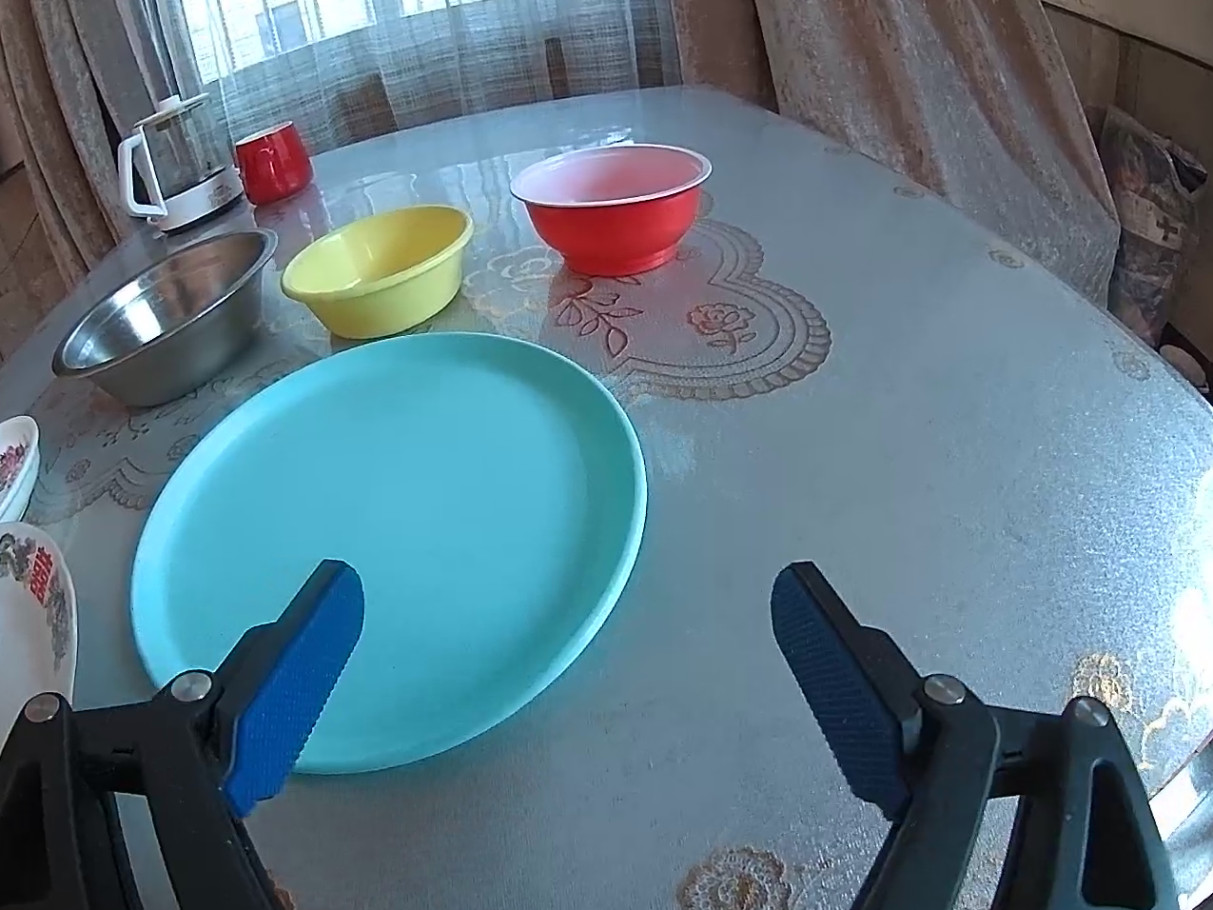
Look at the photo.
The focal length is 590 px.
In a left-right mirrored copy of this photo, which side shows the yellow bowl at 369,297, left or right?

right

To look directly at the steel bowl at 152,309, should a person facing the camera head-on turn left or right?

right

